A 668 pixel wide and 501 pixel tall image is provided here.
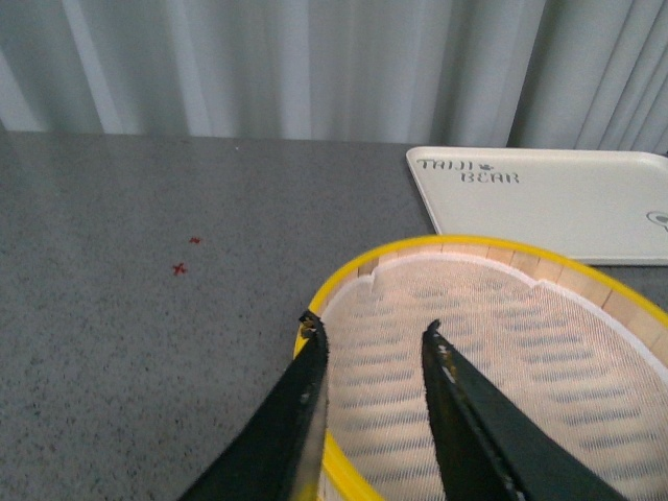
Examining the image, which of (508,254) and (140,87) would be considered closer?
(508,254)

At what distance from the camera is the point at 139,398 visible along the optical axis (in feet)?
0.86

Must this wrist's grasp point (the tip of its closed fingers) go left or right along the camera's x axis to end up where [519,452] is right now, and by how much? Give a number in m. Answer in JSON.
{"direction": "right", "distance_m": 0.019}

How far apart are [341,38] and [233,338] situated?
46.7cm

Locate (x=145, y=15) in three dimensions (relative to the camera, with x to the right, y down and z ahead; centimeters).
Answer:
(-25.8, -33.1, 56.6)

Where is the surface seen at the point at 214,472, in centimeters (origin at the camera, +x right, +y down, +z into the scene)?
(-1.7, 3.1, 5.9)

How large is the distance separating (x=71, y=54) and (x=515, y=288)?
26.45 inches

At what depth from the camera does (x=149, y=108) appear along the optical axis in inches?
25.21

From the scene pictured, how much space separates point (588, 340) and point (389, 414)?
0.15 meters

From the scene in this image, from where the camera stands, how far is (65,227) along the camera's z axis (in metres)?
0.43

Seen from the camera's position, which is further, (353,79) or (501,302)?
(353,79)

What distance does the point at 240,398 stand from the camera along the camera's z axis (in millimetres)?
266

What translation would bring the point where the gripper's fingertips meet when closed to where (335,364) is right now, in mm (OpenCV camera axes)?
(-8, 44, 149)

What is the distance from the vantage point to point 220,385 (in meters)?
0.27

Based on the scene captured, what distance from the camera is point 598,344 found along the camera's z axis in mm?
272

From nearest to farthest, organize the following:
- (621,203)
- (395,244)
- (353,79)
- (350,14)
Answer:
(395,244) < (621,203) < (350,14) < (353,79)

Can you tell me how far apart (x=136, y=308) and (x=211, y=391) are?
110 mm

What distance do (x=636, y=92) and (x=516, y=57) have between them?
0.18 meters

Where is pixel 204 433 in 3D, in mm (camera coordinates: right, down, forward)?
(-77, 105, 245)

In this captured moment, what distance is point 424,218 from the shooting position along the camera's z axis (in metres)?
0.46

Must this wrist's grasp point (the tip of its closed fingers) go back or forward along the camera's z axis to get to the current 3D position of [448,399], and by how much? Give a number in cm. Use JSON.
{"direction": "back", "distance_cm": 2.1}

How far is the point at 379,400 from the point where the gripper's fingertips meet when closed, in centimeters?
14.5

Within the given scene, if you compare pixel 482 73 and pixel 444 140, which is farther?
pixel 444 140

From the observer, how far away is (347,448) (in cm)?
20.8

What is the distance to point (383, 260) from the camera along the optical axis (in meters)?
0.29

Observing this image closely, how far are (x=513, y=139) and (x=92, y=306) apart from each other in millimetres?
652

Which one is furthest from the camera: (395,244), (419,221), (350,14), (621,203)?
(350,14)
